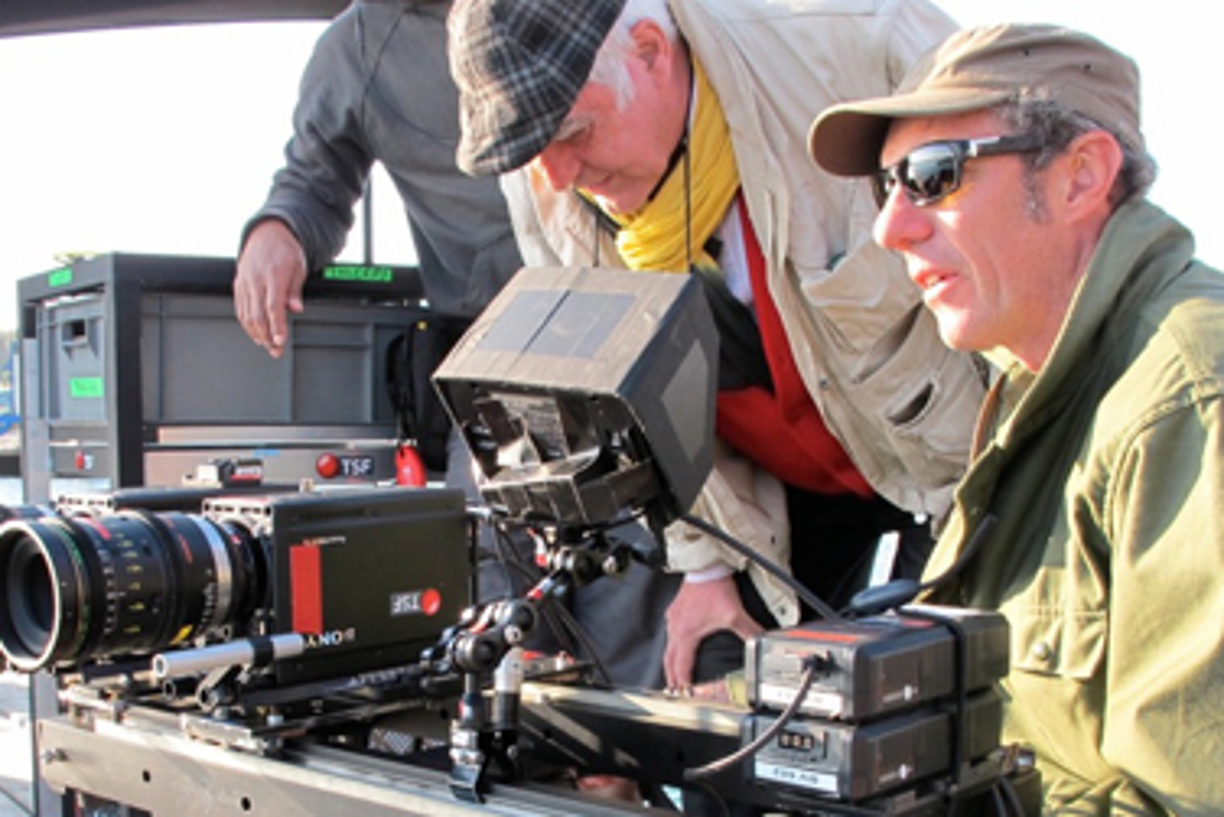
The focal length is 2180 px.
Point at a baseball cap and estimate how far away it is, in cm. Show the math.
Position in the image: (987, 86)
Edges: (812, 128), (1134, 63)
Size in the image = sqrt((1134 - 812)^2 + (128 - 63)^2) = 328 px
Physical size ≈ 26.8 cm
Distance = focal length * physical size / size in the image = 2180 * 26.8 / 328 = 178.1 cm
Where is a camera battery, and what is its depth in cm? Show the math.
Position in the image: (877, 662)
Edges: (747, 678), (1007, 646)
Size in the image = sqrt((1007 - 747)^2 + (678 - 646)^2) = 262 px
Physical size ≈ 17.5 cm
Distance = focal length * physical size / size in the image = 2180 * 17.5 / 262 = 145.6 cm
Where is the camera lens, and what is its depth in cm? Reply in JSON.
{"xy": [115, 584], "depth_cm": 159.0}
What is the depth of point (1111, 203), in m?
1.801
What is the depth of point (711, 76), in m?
2.302
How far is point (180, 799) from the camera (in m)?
1.618
